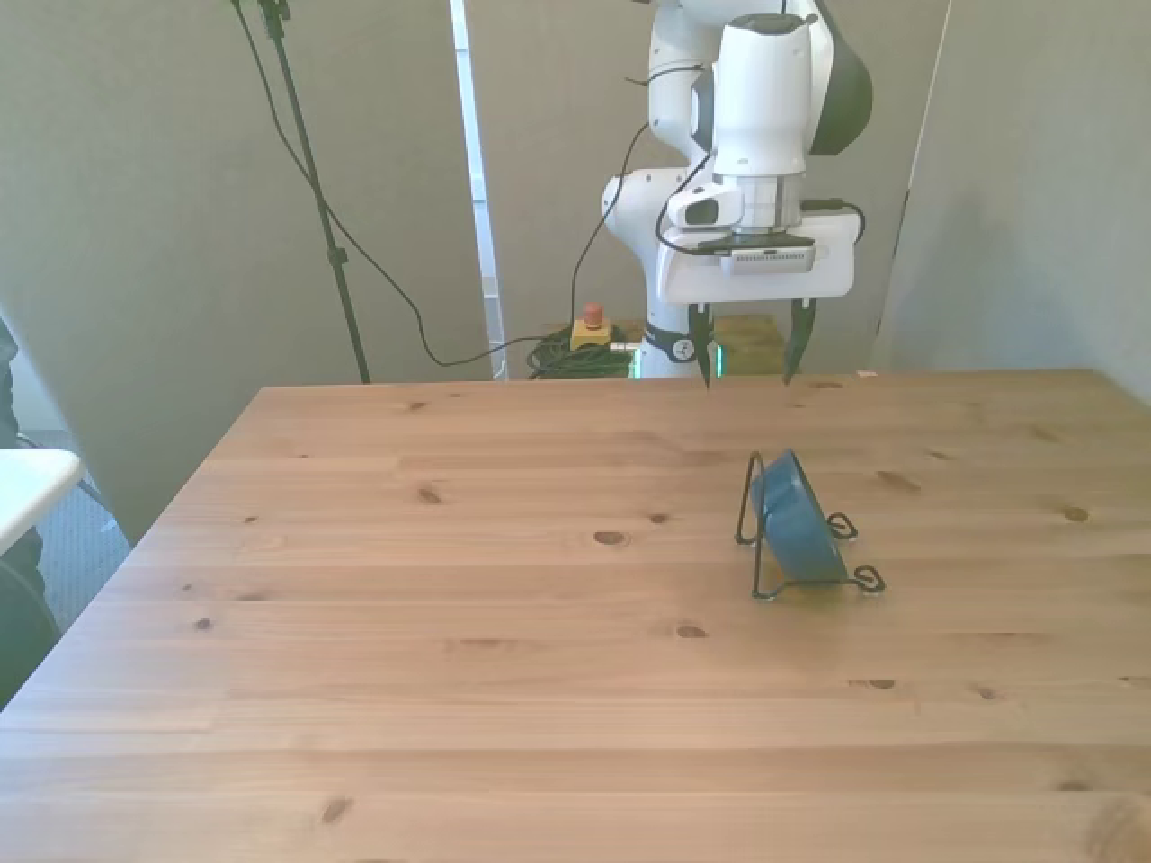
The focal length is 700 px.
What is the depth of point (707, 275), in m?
0.707
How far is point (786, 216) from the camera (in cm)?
65.9
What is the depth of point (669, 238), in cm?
68.7
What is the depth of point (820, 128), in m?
0.699
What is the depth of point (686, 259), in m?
0.702
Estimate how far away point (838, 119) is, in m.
0.692
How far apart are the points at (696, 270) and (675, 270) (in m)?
0.022
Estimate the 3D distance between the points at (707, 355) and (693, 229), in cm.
14.1
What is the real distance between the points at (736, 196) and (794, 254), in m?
0.091
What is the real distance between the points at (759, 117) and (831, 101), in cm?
12.2
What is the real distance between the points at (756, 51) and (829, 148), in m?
0.165
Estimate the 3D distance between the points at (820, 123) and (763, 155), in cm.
11.2
